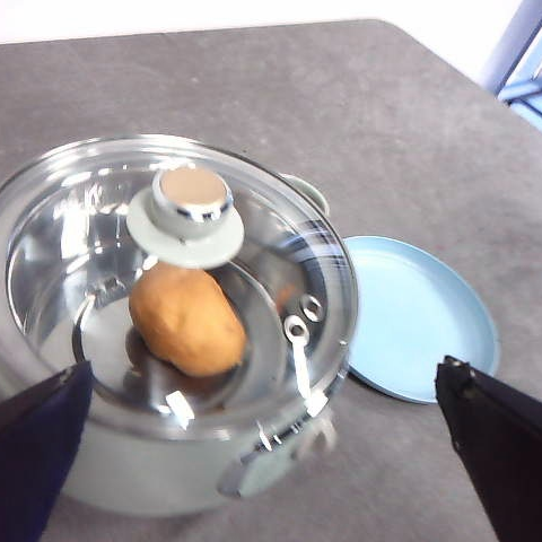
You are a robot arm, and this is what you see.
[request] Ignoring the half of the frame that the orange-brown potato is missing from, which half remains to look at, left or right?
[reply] left
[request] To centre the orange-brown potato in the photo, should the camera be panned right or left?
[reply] left
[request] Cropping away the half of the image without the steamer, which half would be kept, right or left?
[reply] left
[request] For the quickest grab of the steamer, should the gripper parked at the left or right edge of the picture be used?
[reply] left
